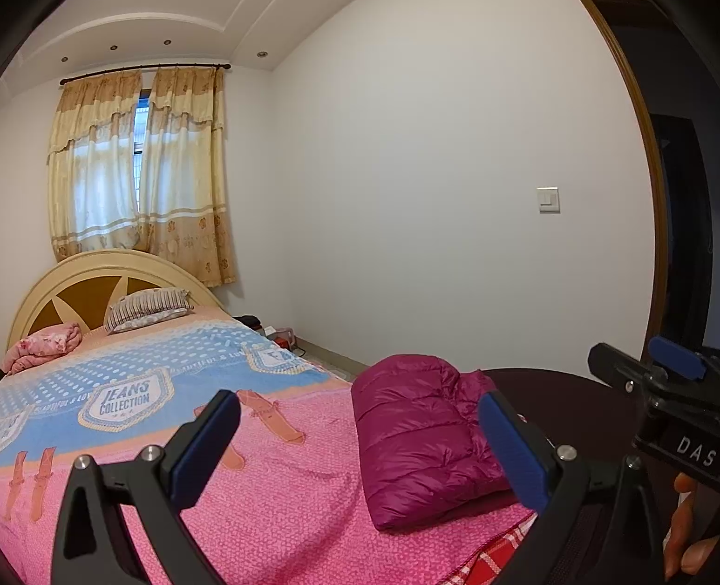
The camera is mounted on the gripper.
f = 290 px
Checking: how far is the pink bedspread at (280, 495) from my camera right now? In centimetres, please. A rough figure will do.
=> 30 cm
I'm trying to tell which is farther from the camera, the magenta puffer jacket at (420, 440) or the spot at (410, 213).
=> the spot at (410, 213)
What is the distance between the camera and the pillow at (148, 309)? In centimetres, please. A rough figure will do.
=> 136 cm
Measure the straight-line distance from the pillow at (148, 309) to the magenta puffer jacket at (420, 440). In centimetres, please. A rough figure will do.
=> 171 cm
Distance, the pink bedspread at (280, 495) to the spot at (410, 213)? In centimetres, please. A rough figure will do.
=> 129 cm
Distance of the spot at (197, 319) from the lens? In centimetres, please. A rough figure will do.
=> 135 cm
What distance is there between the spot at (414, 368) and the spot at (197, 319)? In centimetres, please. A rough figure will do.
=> 131 cm
